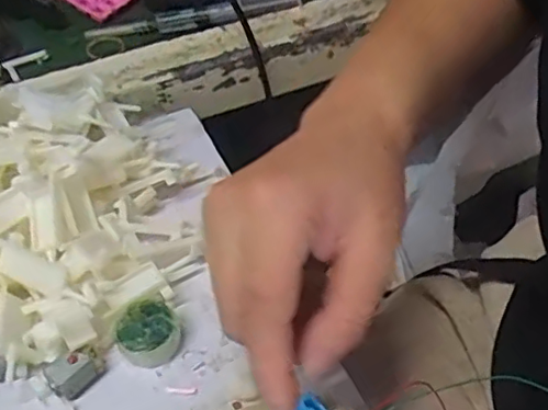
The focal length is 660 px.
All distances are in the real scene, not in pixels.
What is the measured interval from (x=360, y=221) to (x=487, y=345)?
0.18 metres

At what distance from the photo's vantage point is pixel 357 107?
293mm

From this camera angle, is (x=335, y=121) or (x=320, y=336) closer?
(x=320, y=336)

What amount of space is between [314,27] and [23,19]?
0.808 ft

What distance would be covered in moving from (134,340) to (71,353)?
1.23 inches

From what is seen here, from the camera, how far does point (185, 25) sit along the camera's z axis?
546 mm

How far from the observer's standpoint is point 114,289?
1.161ft

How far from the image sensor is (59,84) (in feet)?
1.60

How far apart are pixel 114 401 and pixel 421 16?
250mm

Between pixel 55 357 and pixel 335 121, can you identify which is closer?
pixel 335 121

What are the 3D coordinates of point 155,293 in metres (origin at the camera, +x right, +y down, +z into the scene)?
(-0.064, 0.049, 0.352)

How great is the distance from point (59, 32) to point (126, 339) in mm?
321

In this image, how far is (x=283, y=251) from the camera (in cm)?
23.1

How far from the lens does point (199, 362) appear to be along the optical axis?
0.34 metres

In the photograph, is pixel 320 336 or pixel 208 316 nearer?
pixel 320 336

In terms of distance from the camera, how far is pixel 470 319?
0.40 m

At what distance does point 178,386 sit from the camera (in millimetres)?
328

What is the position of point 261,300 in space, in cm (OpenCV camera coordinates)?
(-0.4, 3.5, 23.1)

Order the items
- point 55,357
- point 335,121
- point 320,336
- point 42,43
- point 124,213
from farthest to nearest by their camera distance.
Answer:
point 42,43, point 124,213, point 55,357, point 335,121, point 320,336

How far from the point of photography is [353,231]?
25.1 cm

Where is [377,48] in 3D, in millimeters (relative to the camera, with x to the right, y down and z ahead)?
(52, -76, 336)

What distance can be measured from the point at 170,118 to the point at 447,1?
0.684ft

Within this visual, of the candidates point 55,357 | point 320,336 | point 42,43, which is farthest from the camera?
point 42,43
